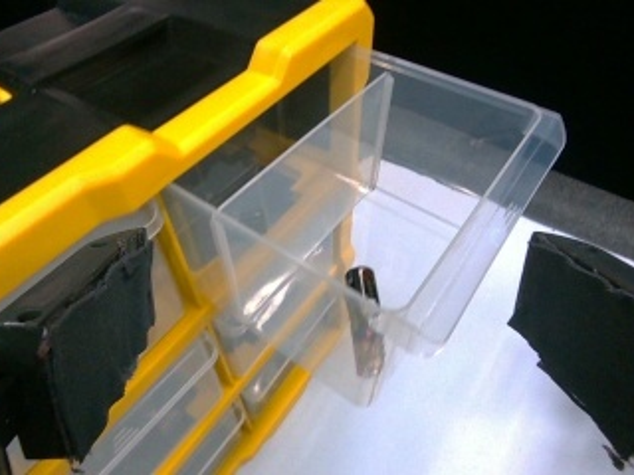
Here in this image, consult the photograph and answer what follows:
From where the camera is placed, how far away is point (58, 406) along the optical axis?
0.062 metres

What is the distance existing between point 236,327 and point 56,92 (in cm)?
13.7

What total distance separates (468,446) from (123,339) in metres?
0.367

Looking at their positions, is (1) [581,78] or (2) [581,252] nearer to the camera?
(2) [581,252]

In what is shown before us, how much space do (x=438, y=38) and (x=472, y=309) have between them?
100.8 centimetres

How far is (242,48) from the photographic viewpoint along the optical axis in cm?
17.2

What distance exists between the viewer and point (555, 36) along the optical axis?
3.434 ft

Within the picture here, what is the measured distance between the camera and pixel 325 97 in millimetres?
227

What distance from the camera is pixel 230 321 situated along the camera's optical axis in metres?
0.218

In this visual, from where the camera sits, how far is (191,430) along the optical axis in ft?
0.839

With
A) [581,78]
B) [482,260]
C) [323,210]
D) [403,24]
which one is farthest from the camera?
[403,24]

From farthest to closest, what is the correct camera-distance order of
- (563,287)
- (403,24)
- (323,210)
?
1. (403,24)
2. (323,210)
3. (563,287)

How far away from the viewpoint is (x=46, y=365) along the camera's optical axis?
60 mm

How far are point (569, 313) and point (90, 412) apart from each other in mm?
88

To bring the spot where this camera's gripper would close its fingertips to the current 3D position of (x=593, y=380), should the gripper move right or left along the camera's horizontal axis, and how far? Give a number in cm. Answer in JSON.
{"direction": "right", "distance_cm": 4.5}

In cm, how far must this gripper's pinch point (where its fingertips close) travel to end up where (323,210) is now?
10.1

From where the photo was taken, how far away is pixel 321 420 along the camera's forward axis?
1.243ft

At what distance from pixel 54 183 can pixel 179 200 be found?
39mm

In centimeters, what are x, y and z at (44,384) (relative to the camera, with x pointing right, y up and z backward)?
(-4.0, -2.2, -6.0)

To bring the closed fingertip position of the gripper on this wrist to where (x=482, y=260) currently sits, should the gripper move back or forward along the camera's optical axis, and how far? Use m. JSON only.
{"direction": "forward", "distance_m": 0.021}

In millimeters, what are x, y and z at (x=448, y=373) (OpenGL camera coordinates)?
(123, -127, -409)

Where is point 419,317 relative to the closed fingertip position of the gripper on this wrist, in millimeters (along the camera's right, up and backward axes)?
(22, -14, -1)

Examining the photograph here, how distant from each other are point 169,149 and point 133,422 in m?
0.128

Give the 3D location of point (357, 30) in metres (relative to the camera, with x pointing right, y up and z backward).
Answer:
(0.019, 0.096, -0.199)

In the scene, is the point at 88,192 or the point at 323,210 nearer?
the point at 88,192

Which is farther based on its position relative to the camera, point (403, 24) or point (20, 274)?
point (403, 24)

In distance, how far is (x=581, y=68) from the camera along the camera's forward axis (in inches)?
41.83
